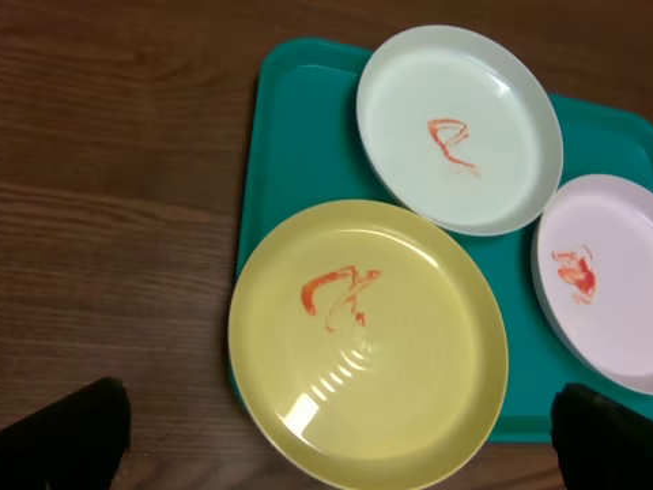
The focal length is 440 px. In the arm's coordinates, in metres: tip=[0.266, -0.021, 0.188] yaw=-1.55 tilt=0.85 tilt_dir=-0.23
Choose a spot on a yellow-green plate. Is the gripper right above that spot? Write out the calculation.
Yellow-green plate: pixel (369, 335)
Spot straight below the gripper: (256, 407)
Error right in the image ≈ 0.073 m
Error up in the image ≈ 0.046 m
Image right, in the arm's axes = (cos(yaw), sin(yaw)) = (cos(-1.55), sin(-1.55)) = (0.021, -1.000)
Image up, in the arm's axes = (-sin(yaw), cos(yaw)) = (1.000, 0.021)
Move = error right × image right + error up × image up = 0.073 × (0.021, -1.000) + 0.046 × (1.000, 0.021) = (0.048, -0.072) m
New position = tip + move = (0.266, -0.021) + (0.048, -0.072) = (0.314, -0.093) m
Length of the move = √(0.048² + (-0.072)²) = 0.087 m
Lined up (within 0.02 m)? 0.087 ≥ 0.02, so no
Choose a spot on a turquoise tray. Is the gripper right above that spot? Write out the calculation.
Turquoise tray: pixel (308, 170)
Spot straight below the gripper: (256, 407)
Error right in the image ≈ 0.030 m
Error up in the image ≈ 0.169 m
Image right, in the arm's axes = (cos(yaw), sin(yaw)) = (cos(-1.55), sin(-1.55)) = (0.021, -1.000)
Image up, in the arm's axes = (-sin(yaw), cos(yaw)) = (1.000, 0.021)
Move = error right × image right + error up × image up = 0.030 × (0.021, -1.000) + 0.169 × (1.000, 0.021) = (0.170, -0.026) m
New position = tip + move = (0.266, -0.021) + (0.170, -0.026) = (0.436, -0.047) m
Length of the move = √(0.170² + (-0.026)²) = 0.172 m
Lined up (within 0.02 m)? 0.172 ≥ 0.02, so no
